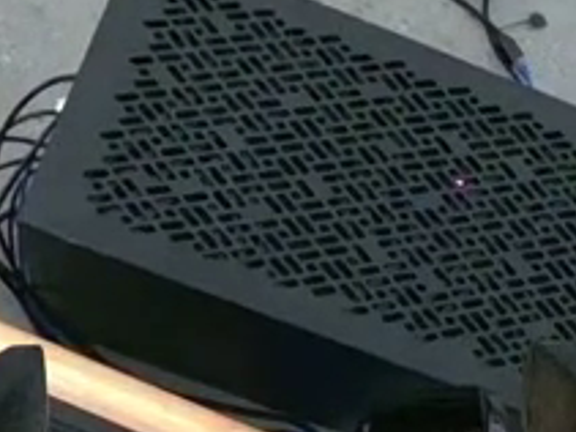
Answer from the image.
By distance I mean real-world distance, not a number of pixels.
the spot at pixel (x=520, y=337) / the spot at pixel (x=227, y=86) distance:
281 millimeters.
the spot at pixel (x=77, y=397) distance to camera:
297 millimeters.
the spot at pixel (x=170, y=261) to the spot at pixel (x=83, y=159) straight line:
94 millimeters.
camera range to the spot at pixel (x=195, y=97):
643 millimeters.
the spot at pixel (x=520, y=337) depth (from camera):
663 millimeters.
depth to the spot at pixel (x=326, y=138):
662 millimeters.
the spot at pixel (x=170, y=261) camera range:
611 millimeters.
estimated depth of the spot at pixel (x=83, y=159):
613 millimeters.
